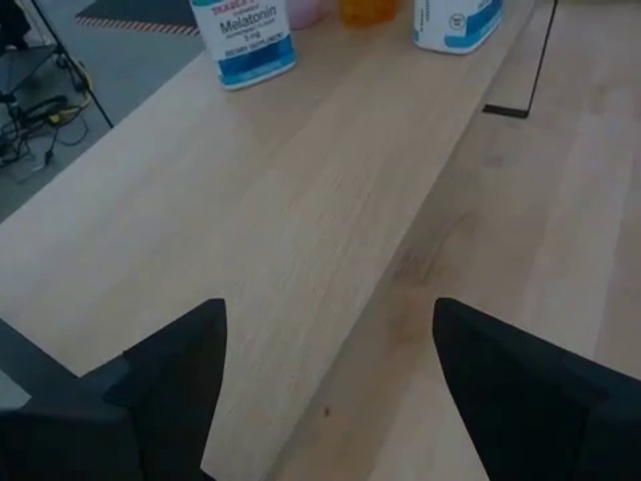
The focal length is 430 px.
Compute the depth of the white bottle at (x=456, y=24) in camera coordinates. 23.4 centimeters
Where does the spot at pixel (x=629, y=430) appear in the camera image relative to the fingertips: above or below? below
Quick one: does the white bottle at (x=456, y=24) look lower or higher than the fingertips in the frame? higher
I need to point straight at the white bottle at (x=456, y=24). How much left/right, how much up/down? right: 7.9 centimeters, up: 8.8 centimeters
